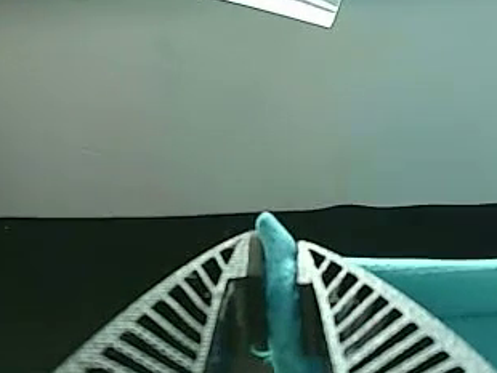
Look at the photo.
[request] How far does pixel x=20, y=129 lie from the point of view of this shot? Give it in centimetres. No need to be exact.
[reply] about 73 centimetres
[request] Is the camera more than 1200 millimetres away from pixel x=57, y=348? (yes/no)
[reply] no
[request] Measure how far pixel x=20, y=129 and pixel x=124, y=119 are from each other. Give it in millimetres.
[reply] about 108 millimetres
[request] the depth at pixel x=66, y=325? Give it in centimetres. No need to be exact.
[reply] about 68 centimetres
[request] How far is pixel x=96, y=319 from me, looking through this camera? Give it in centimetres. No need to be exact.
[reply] about 67 centimetres
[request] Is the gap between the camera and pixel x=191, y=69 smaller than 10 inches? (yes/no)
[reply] no
